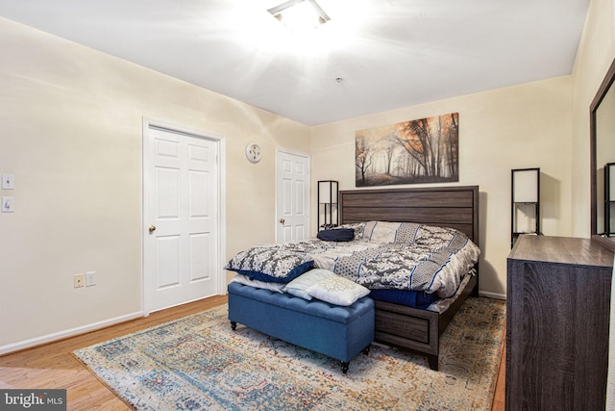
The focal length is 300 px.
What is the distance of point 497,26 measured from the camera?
2.29m

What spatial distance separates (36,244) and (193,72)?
2062 millimetres

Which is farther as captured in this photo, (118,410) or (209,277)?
(209,277)

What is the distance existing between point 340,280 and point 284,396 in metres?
0.81

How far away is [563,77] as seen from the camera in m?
3.18

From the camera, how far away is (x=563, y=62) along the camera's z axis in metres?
2.88

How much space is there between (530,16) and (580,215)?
164 centimetres

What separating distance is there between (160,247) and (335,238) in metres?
1.98

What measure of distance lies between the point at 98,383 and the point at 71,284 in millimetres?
1064

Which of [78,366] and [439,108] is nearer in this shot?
[78,366]

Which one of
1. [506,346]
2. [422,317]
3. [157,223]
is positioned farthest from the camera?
[157,223]

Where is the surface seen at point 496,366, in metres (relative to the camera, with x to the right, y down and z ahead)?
(1.28, 1.09, 2.05)

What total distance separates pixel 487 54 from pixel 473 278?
2223mm

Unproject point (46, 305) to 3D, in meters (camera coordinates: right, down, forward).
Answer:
(-2.10, 0.80, 2.43)

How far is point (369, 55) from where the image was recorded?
2.72 metres

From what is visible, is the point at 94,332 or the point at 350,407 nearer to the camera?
the point at 350,407

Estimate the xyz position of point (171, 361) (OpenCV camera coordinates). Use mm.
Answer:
(-957, 1096, 2121)

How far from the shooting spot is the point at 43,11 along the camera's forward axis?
7.00 ft

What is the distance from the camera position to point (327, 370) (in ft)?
6.57

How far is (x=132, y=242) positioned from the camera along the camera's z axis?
2934 mm

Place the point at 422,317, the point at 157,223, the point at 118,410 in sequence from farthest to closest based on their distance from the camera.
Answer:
the point at 157,223 > the point at 422,317 > the point at 118,410

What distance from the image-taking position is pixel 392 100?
3895 mm

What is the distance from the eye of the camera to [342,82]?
3336 millimetres
